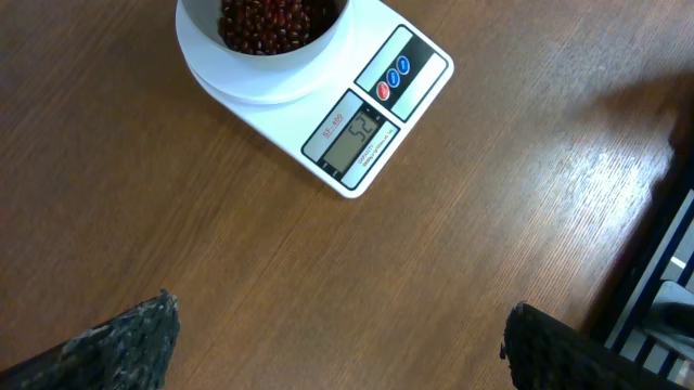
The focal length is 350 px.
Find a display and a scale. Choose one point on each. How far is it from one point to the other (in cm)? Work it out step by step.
Display: at (362, 128), depth ≈ 29.4 cm
Scale: at (333, 98), depth ≈ 29.2 cm
Offset in the image plane ≈ 3.5 cm
Depth offset = 29.4 - 29.2 = 0.2 cm
Total distance = √(offset in the image plane² + depth offset²) = √(3.5² + 0.2²) = 3.5 cm
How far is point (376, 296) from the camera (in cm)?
29.6
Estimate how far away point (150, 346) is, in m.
0.082
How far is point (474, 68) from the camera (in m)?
0.321
